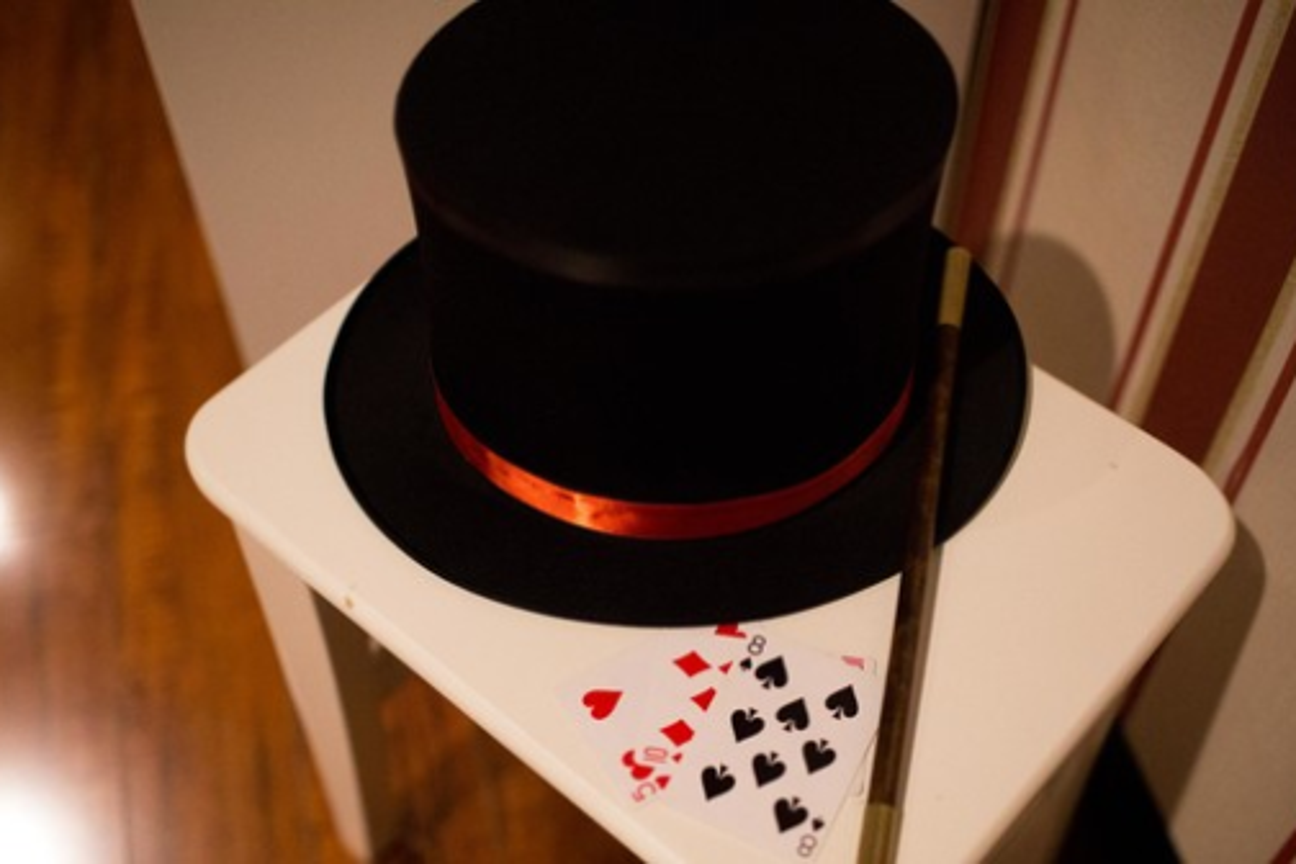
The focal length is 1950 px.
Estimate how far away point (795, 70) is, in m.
0.78
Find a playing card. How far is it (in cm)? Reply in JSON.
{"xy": [654, 703], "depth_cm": 78.0}
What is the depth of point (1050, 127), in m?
1.13
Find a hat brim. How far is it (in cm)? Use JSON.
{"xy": [623, 567], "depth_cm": 80.7}
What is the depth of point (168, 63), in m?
1.03
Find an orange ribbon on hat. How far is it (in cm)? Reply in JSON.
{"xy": [669, 513], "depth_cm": 79.8}
